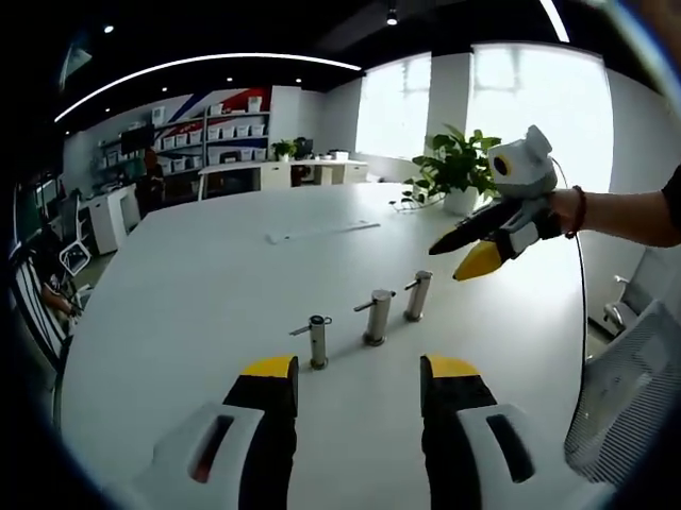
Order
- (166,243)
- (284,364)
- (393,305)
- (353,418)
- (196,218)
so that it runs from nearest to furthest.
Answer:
(284,364), (353,418), (393,305), (166,243), (196,218)

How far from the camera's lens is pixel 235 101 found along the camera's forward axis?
12.146 ft

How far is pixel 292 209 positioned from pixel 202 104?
17.493 feet

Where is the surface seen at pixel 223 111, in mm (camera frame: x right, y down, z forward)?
(-2927, -3316, 3608)

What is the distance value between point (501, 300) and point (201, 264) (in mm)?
552

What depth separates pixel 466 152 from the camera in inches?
28.09

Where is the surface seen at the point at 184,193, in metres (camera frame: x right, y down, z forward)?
(-3.673, -1.401, 3.704)

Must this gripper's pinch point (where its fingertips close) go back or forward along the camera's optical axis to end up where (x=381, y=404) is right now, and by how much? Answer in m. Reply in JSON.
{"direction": "forward", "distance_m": 0.059}

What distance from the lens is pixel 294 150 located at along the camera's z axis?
120.14 inches

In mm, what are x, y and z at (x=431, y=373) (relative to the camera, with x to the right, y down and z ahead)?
(34, 51, 86)

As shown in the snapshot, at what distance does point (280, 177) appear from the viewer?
8.750 feet

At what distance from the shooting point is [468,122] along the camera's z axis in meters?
2.107

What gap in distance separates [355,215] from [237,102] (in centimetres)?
535.2

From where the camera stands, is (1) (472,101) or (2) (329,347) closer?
(2) (329,347)

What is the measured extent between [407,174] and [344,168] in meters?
0.979

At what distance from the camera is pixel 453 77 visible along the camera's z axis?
6.505ft

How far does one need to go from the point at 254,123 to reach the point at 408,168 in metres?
3.574

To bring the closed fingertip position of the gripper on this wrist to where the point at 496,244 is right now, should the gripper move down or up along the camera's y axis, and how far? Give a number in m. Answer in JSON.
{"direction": "up", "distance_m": 0.072}

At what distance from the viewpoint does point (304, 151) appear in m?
3.426

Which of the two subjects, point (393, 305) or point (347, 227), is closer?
point (393, 305)

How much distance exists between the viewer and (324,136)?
5102 millimetres

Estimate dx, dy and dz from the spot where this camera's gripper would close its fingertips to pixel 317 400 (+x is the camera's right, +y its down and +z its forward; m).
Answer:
(-0.037, 0.070, 0.058)

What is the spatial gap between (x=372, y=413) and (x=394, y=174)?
3.704 meters

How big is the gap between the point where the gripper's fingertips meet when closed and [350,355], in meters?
0.119

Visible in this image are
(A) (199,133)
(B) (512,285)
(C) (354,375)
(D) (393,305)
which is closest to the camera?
(C) (354,375)

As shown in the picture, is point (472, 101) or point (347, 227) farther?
point (472, 101)

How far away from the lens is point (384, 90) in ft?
10.554
